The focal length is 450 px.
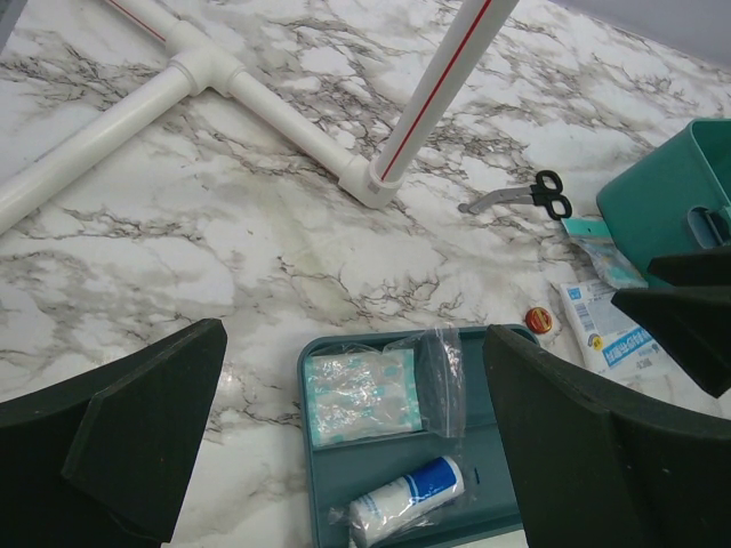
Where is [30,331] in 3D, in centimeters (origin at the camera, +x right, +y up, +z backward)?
(-23.1, -3.6, -30.2)

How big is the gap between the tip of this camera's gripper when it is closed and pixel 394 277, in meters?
0.259

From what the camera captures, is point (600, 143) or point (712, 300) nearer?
point (712, 300)

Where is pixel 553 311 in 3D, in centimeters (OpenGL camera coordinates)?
(18.6, -3.2, -44.9)

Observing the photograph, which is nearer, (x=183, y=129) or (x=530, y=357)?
(x=530, y=357)

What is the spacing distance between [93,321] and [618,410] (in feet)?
1.112

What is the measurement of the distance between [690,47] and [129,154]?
0.858 metres

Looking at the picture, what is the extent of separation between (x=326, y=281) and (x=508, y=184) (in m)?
0.243

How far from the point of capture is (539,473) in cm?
9.9

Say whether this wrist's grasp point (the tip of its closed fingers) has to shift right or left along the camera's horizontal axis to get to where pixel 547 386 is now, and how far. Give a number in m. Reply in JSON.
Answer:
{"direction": "right", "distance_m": 0.044}

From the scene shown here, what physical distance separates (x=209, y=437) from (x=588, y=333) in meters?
0.351

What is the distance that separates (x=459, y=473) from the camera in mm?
329

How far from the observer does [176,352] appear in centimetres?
11.4

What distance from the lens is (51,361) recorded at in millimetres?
300

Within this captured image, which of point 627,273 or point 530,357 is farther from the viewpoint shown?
point 627,273

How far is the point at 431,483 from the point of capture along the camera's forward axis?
0.320 m

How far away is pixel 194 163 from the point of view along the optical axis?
383 mm

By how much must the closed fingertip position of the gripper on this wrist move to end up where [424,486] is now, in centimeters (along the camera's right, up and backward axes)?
(4.6, -13.0, -16.9)

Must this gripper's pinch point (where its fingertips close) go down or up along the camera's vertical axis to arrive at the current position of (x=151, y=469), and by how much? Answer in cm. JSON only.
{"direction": "down", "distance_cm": 2.5}

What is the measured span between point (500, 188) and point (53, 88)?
0.427 meters

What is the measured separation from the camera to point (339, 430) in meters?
0.335

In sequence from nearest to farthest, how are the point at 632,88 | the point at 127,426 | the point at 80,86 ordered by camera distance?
the point at 127,426, the point at 80,86, the point at 632,88

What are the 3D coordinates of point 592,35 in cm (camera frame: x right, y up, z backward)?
(33.1, 36.0, -65.4)

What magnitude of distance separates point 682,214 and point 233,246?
1.384ft

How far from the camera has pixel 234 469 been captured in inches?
12.24

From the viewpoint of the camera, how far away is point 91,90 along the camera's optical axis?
1.237 feet

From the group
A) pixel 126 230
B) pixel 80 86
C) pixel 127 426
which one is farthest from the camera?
pixel 80 86
